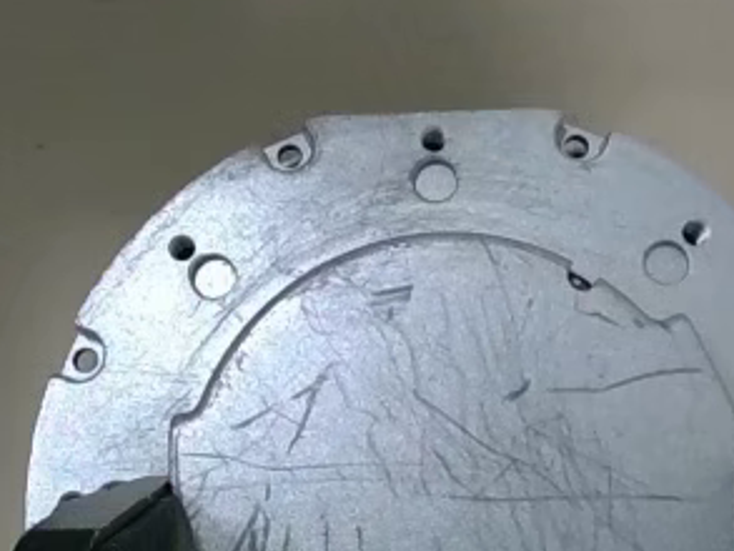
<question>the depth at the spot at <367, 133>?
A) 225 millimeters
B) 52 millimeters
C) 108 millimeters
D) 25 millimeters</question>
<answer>C) 108 millimeters</answer>
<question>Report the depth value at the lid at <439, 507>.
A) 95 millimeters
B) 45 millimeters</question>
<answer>A) 95 millimeters</answer>
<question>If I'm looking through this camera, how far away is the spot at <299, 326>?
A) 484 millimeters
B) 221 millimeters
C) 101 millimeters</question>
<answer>C) 101 millimeters</answer>
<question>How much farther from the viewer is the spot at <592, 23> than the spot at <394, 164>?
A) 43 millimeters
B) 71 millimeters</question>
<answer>A) 43 millimeters</answer>
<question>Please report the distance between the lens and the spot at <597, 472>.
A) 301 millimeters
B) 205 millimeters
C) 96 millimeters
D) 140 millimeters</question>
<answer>C) 96 millimeters</answer>
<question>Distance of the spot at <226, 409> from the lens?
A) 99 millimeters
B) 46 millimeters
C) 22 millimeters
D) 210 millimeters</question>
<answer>A) 99 millimeters</answer>
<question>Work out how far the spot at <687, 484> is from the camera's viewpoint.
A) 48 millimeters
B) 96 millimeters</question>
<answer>B) 96 millimeters</answer>
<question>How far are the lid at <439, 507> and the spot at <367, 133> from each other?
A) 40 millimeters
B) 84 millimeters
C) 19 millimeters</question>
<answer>A) 40 millimeters</answer>
